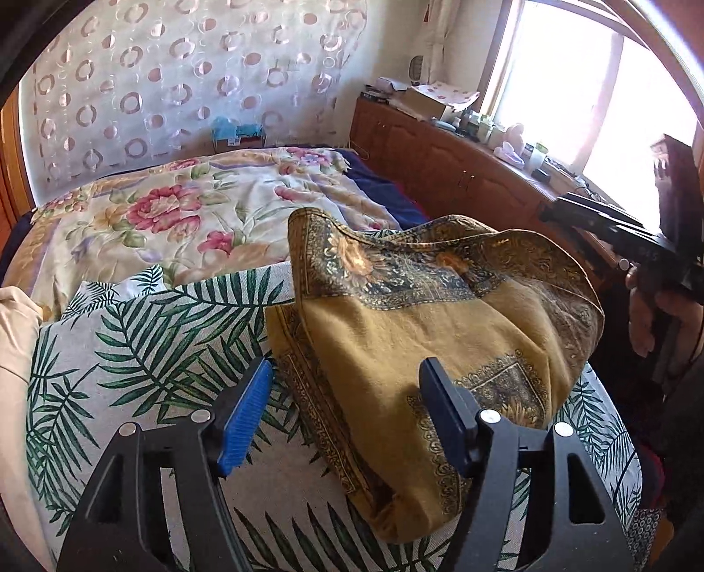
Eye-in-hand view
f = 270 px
Guess how far the surface at (416, 275) is from the lens.
A: 4.0 centimeters
B: 36.2 centimeters
C: 17.3 centimeters
D: 8.3 centimeters

C

Guess how far the surface at (223, 386) is from the lens.
A: 14.4 centimeters
B: 24.3 centimeters
C: 41.0 centimeters

A

Guess how far the surface at (336, 339) is from the lens.
A: 12.7 centimeters
B: 7.5 centimeters

A

Guess how far the surface at (283, 495) is from the lens.
A: 3.9 centimeters
B: 11.1 centimeters
C: 18.8 centimeters
D: 6.6 centimeters

B

Guess how far the surface at (217, 179) is from the lens.
A: 26.2 centimeters
B: 79.0 centimeters
C: 15.1 centimeters
D: 45.5 centimeters

B

Guess how far the surface at (445, 194) is from the lens.
A: 130.9 centimeters
B: 29.4 centimeters
C: 62.0 centimeters

A

What is the direct line distance between the surface at (416, 275) and the surface at (336, 339)?
A: 11.1 centimeters
B: 7.6 centimeters
C: 5.2 centimeters

B

